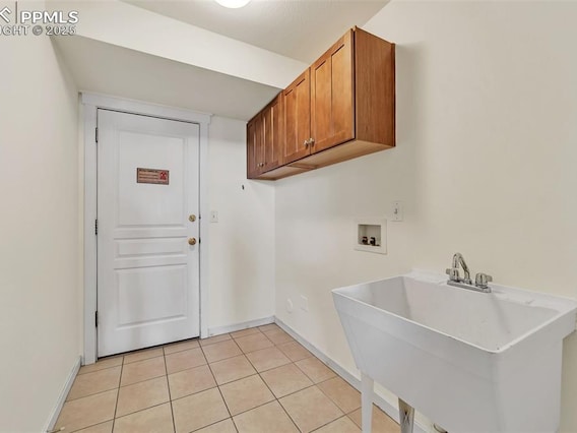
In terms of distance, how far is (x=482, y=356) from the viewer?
2.14 ft

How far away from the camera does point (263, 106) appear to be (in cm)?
239

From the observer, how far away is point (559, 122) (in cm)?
96

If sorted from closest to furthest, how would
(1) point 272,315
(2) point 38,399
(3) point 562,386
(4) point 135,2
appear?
(3) point 562,386 < (2) point 38,399 < (4) point 135,2 < (1) point 272,315

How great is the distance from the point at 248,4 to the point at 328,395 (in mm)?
2550

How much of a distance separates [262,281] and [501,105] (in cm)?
241

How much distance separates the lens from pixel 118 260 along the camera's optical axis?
2.18 m

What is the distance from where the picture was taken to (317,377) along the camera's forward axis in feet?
6.27

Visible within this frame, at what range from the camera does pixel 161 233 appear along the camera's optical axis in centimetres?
234

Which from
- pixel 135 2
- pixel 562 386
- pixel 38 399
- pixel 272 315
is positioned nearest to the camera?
pixel 562 386

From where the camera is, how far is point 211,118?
8.49 feet

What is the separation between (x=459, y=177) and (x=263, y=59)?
1.63m

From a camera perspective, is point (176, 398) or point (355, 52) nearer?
point (355, 52)

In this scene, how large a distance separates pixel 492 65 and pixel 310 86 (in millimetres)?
952

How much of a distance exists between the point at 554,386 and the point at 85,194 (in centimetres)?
290

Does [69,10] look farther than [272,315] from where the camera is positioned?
No

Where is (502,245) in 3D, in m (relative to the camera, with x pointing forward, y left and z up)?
(1.11, -0.88, -0.12)

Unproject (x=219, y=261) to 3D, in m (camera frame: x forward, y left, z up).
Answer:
(2.63, 0.72, -0.47)

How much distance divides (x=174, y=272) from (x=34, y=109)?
161 cm

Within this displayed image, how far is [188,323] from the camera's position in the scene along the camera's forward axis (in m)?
2.46

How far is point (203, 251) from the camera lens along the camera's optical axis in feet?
8.29

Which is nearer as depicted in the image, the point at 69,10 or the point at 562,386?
the point at 562,386

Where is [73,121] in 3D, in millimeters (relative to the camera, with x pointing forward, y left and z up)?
(1904, 1663, 733)
